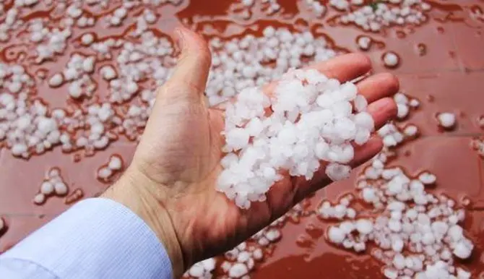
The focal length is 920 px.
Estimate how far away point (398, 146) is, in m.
0.686
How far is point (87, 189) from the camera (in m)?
0.687
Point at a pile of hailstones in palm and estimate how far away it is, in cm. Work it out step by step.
Position in the image: (290, 133)
Opposite edges: (218, 179), (363, 97)
Size in the image = √((363 - 218)² + (179 - 97)²) = 167 px
Physical size ≈ 10.0 cm
Distance = focal length × physical size / size in the image = 920 × 10.0 / 167 = 55.1 cm
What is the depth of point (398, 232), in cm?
64.0
